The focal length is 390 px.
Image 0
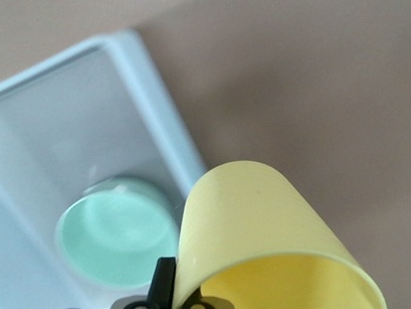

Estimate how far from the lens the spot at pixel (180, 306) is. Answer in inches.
4.9 in
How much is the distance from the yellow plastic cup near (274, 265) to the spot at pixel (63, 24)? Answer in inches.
11.0 in
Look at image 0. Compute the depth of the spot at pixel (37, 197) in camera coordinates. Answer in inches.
16.7 in
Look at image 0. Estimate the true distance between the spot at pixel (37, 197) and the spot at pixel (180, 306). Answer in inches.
13.7 in
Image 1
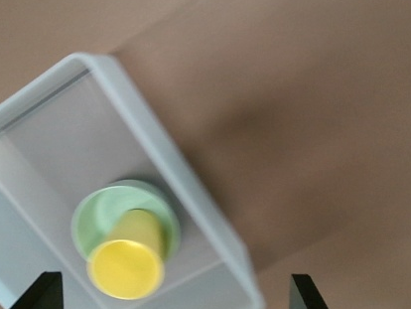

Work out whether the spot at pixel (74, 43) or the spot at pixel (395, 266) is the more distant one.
The spot at pixel (395, 266)
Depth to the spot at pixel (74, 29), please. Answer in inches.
16.4 in
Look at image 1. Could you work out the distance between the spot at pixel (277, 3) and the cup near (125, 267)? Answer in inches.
12.7 in
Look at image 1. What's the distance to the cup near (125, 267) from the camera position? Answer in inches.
16.1 in
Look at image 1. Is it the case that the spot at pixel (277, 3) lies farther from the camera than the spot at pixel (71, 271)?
No
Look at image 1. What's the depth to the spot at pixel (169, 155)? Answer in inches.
15.8 in
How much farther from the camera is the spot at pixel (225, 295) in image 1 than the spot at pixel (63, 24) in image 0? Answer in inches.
5.0 in
